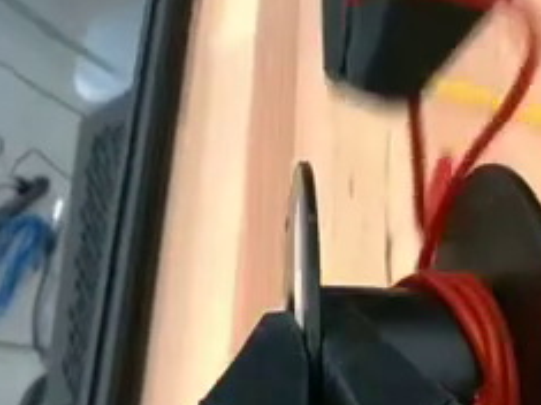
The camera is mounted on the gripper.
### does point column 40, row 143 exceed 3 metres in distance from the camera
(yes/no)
no

